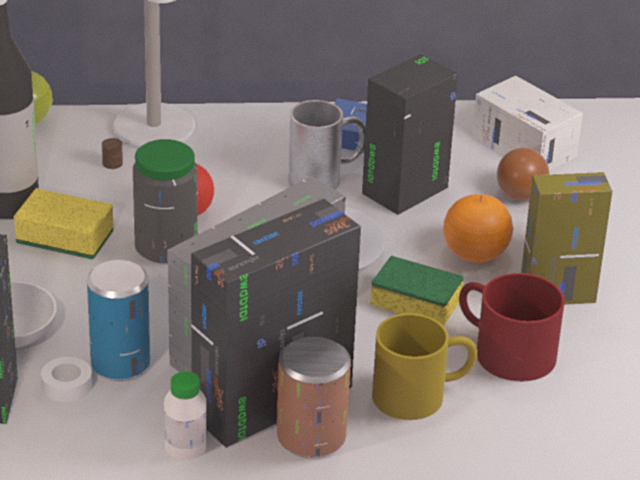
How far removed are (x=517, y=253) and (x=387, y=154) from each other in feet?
0.66

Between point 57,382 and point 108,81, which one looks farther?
point 108,81

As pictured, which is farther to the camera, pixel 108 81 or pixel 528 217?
pixel 108 81

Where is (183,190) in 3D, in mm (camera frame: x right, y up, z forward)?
(-159, 58, 2217)

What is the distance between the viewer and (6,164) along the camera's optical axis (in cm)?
229.3

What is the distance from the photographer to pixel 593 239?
7.166ft

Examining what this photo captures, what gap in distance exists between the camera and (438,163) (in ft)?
7.83

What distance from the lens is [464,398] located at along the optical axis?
2.09 m

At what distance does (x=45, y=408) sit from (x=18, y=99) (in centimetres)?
40.3

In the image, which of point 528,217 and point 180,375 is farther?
point 528,217

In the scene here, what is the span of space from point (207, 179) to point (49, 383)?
0.39 metres

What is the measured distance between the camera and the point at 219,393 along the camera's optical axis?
1.98 metres

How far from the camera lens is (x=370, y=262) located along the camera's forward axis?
2262mm

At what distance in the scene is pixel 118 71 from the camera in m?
2.87

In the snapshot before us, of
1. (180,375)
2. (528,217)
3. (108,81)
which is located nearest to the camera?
(180,375)

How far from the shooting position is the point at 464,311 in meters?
2.17

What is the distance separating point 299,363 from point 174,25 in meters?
1.00

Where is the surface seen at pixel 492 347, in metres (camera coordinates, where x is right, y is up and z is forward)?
(0.191, -0.119, 2.108)

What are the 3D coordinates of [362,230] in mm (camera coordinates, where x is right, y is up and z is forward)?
(52, 12, 2327)

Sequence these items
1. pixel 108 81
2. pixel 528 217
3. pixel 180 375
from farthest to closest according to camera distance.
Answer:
pixel 108 81 → pixel 528 217 → pixel 180 375

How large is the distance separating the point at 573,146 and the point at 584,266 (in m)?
0.31

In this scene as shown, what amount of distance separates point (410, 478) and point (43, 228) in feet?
1.89

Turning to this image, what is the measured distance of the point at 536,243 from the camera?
2.18 m
